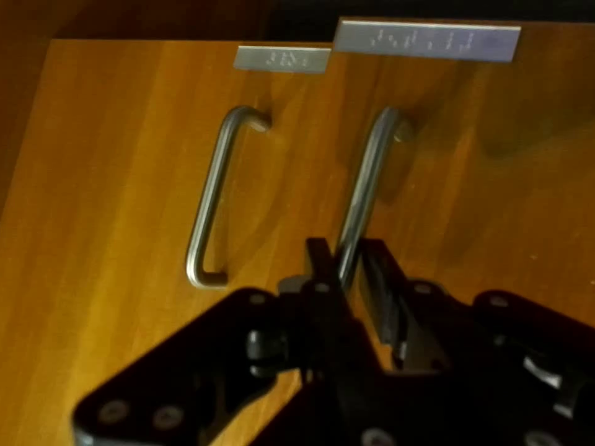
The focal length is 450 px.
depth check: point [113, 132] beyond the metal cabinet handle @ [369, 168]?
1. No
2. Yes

2. Yes

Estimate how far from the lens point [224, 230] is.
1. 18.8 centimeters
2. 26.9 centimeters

2. 26.9 centimeters

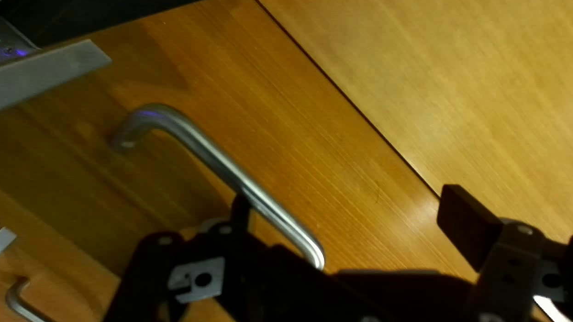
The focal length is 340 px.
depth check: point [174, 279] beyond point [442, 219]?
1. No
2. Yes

1. No

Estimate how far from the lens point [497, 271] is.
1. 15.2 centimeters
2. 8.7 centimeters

2. 8.7 centimeters

